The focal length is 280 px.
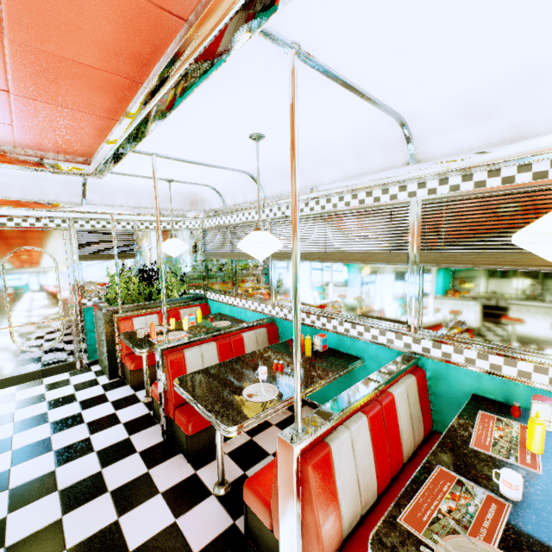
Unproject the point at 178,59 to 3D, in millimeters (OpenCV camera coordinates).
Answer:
(-480, -1069, 1365)

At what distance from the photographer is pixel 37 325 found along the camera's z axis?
459 centimetres

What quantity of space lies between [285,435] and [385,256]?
186cm

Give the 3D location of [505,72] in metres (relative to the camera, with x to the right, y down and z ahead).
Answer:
(1.33, -1.18, 1.60)

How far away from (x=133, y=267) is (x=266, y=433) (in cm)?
413

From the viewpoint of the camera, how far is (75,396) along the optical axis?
13.4 ft

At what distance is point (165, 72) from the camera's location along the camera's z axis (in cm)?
150

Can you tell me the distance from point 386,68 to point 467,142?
965 millimetres

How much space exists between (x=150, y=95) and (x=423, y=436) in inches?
129

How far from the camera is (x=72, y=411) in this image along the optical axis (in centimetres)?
369

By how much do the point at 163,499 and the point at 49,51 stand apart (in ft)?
10.7

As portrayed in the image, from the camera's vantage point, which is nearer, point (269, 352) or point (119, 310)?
point (269, 352)

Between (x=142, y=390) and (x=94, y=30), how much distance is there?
425 centimetres

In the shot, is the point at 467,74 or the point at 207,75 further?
the point at 467,74

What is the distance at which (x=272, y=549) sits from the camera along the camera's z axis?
1817 millimetres

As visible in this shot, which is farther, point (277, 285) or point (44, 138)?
point (277, 285)

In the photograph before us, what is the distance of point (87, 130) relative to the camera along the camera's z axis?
8.22 feet

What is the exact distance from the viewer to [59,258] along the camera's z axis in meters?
4.70

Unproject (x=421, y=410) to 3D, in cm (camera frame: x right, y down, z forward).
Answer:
(126, 116, 239)

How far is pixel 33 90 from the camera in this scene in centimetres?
185

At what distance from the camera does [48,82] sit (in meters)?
1.78

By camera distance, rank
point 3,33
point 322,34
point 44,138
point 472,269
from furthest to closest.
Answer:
1. point 44,138
2. point 472,269
3. point 3,33
4. point 322,34

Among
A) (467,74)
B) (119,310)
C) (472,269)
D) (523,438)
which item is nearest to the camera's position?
(467,74)
